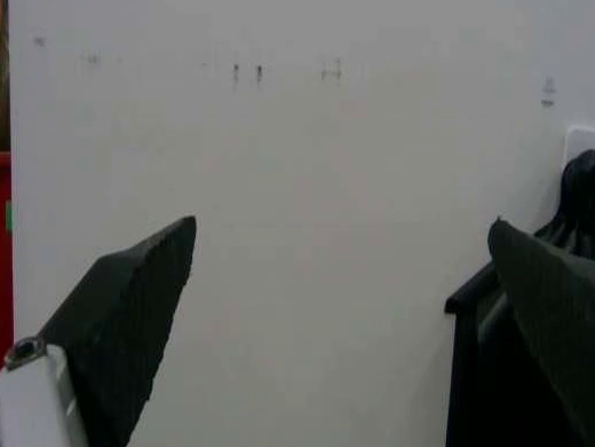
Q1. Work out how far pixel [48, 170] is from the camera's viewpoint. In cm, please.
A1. 49.3 cm

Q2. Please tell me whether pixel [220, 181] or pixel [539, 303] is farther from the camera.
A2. Pixel [220, 181]

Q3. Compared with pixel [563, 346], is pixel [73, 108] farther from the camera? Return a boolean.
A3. True

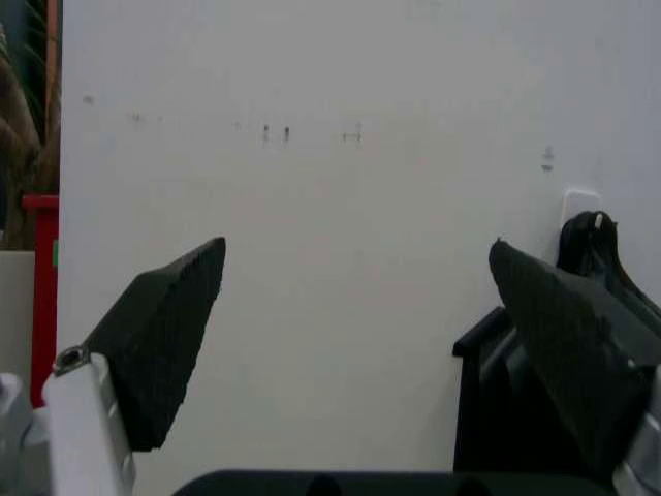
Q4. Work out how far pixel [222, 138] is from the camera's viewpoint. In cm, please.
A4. 47.1 cm

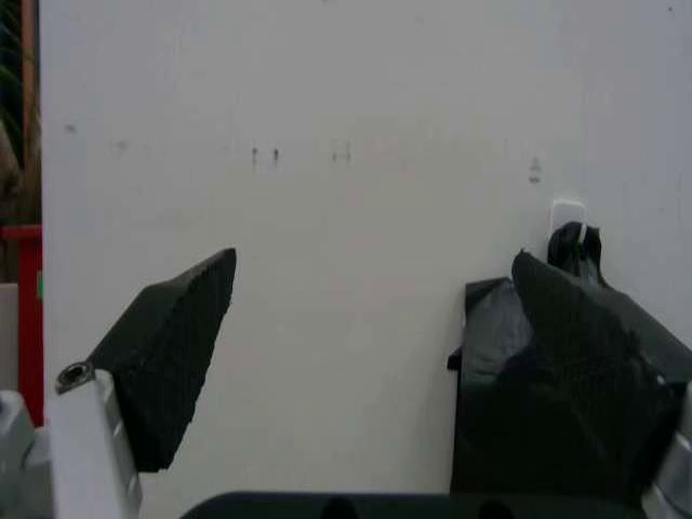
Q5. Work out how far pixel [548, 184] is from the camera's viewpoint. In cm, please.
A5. 49.8 cm

